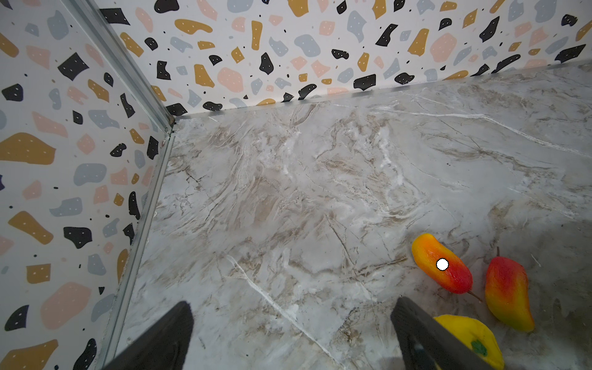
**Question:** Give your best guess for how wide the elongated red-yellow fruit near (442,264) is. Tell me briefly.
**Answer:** Looks like 4.3 cm.

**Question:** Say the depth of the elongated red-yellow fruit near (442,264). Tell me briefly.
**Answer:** 27.2 cm, roughly.

